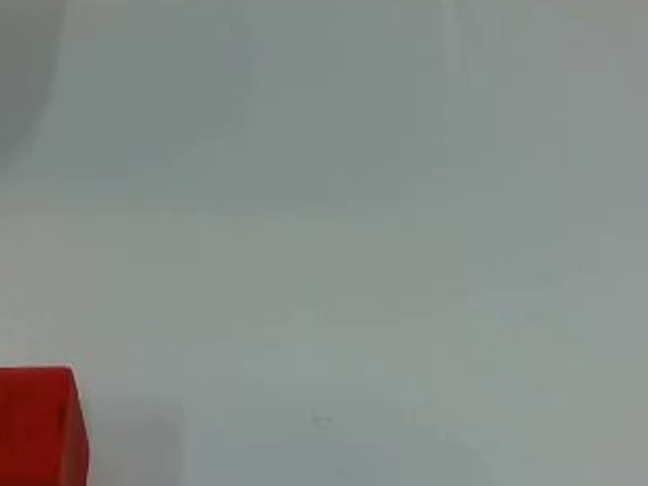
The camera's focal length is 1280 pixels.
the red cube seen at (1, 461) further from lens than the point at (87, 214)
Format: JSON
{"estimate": false}

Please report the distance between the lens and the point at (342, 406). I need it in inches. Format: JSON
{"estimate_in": 19.0}

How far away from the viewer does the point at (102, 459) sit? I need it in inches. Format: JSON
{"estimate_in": 18.3}

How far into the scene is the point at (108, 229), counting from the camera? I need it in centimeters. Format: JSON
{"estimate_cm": 55.3}

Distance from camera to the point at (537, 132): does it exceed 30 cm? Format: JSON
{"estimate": true}

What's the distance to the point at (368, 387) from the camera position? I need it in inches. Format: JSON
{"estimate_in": 19.3}

